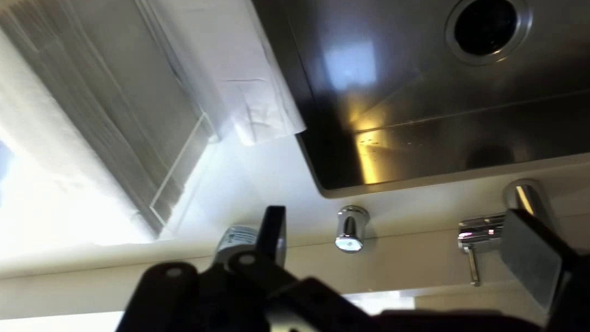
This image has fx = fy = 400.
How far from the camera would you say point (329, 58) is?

651mm

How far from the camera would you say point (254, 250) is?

120mm

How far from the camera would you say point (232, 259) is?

116mm

